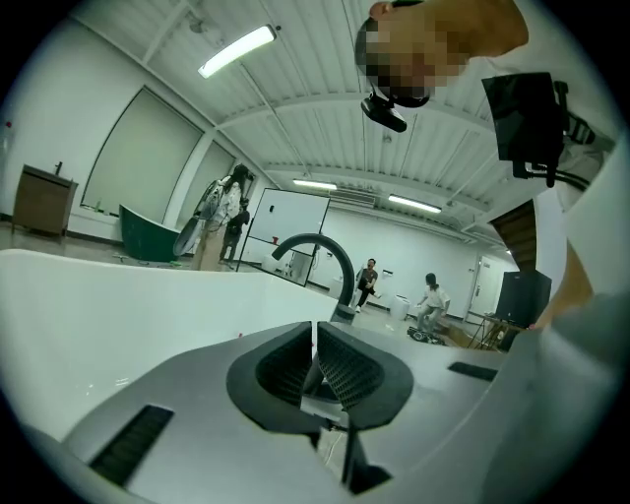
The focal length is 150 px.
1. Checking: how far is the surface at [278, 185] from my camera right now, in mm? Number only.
5546
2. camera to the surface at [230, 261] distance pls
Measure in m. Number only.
4.029
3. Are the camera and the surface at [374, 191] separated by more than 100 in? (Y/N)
Y
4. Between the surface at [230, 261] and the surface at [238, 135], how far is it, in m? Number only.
3.618
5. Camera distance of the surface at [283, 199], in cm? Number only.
274.1
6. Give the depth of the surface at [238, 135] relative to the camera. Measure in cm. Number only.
319.3
